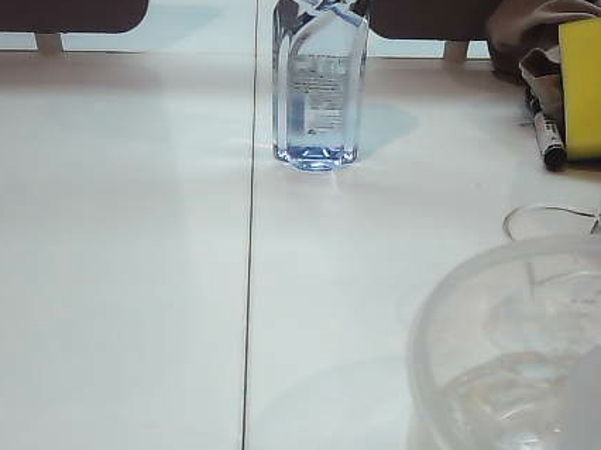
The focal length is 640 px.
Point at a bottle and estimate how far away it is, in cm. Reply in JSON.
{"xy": [320, 23], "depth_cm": 39.2}
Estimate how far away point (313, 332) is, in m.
0.313
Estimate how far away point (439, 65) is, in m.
0.642
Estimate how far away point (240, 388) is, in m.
0.281
